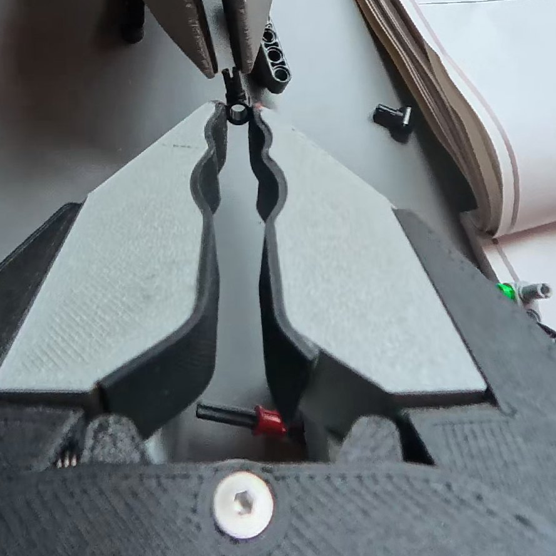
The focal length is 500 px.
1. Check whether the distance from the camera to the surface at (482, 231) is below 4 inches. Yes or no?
no
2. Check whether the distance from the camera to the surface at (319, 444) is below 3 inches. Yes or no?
no
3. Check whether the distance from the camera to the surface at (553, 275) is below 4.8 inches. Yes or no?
no
